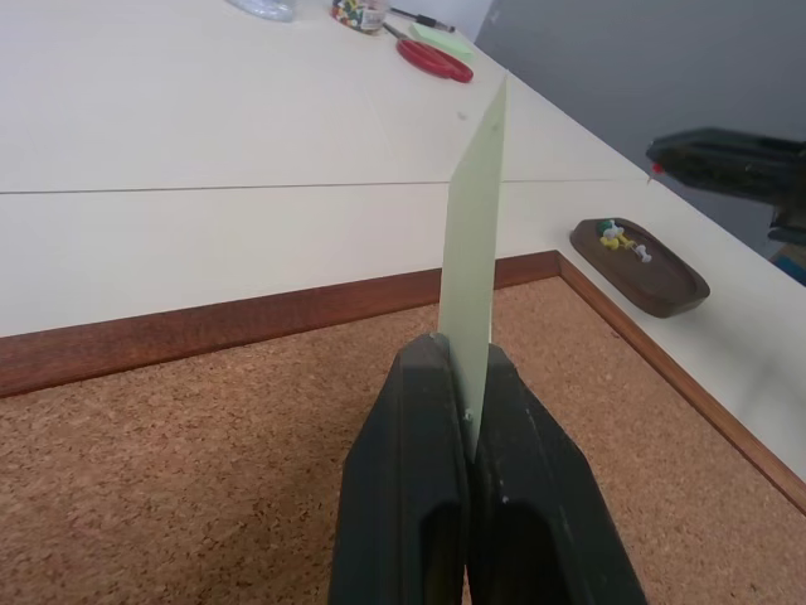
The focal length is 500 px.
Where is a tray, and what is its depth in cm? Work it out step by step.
Position in the image: (655, 281)
Edge pixels: (585, 219), (690, 310)
Size in the image = sqrt((690 - 585)^2 + (310 - 219)^2) = 139 px
Real size: about 9.3 cm
Depth = focal length * real size / size in the image = 500 * 9.3 / 139 = 33.5 cm
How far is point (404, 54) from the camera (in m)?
0.524
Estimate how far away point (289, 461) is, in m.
0.134
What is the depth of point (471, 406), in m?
0.071
